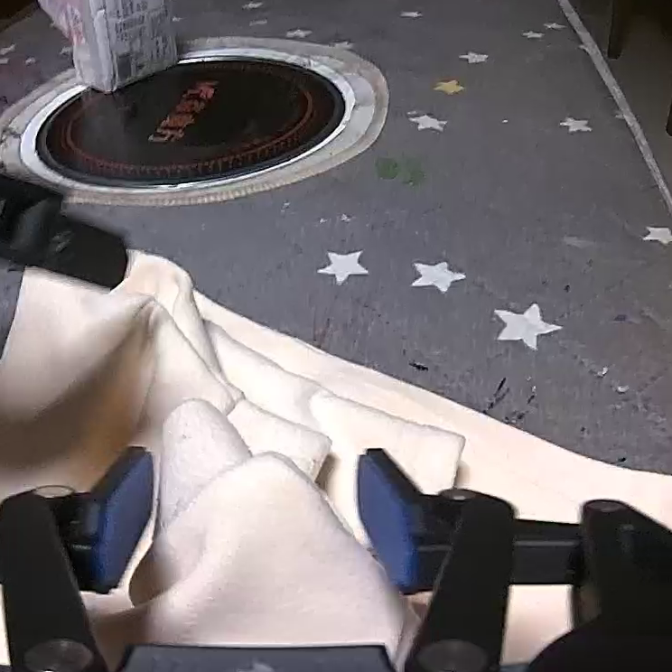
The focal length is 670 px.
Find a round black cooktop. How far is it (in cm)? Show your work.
Pixel: (207, 116)
Endpoints: (37, 137), (346, 103)
Apparent span = √((346 − 37)² + (137 − 103)²) = 311 px
Physical span ≈ 23.9 cm
Depth = focal length × physical span ÷ apparent span = 670 × 23.9 ÷ 311 = 51.5 cm
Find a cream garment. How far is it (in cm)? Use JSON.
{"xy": [292, 541], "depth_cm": 13.0}
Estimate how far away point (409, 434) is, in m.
0.218
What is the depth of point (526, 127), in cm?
44.3
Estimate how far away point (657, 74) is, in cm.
220.9
